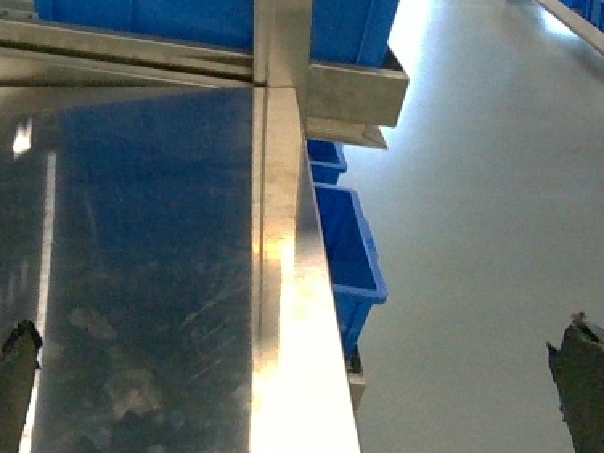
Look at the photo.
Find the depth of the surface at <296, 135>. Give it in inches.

25.3 inches

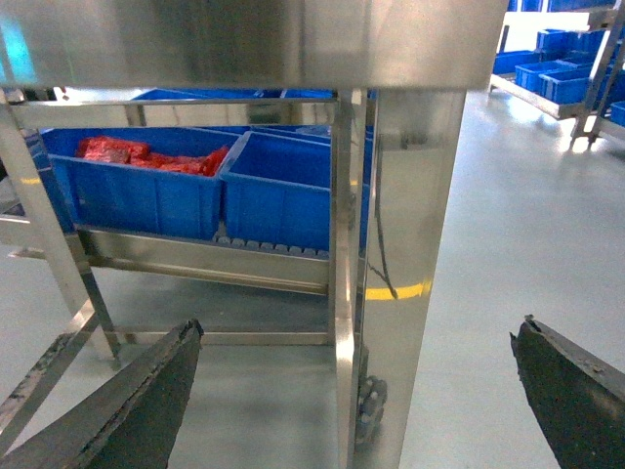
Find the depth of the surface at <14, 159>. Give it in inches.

27.1 inches

